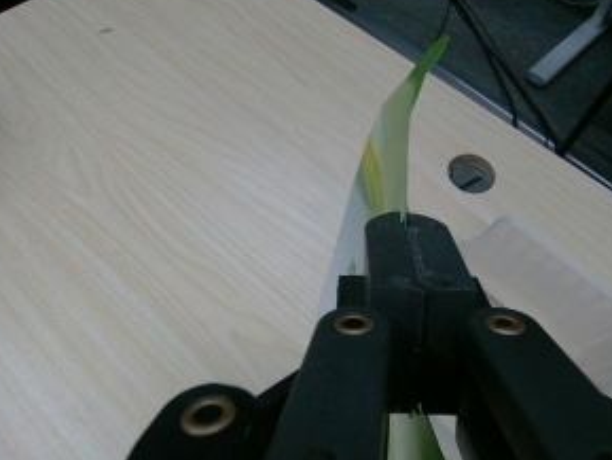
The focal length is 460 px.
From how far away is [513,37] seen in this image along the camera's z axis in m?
1.446

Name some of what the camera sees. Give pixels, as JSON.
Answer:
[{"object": "clear box", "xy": [558, 287]}]

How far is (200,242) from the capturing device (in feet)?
1.422

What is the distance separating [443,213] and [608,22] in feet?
4.759

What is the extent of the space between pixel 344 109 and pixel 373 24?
1.153 meters

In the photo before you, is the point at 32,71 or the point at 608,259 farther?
the point at 32,71

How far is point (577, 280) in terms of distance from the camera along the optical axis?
1.025 ft

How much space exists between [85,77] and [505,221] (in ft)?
1.543

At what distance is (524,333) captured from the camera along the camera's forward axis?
67mm

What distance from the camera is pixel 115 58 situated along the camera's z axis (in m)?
0.549

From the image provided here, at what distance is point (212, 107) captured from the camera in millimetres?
509

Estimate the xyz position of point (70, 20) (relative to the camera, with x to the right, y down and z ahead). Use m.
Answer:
(-0.279, -0.252, 0.582)

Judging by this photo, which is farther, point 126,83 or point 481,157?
point 126,83

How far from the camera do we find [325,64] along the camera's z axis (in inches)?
21.05

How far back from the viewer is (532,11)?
150.3cm

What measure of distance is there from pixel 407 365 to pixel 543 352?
1.00 inches

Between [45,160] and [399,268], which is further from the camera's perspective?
[45,160]

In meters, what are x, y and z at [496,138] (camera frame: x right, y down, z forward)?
(0.206, -0.099, 0.476)
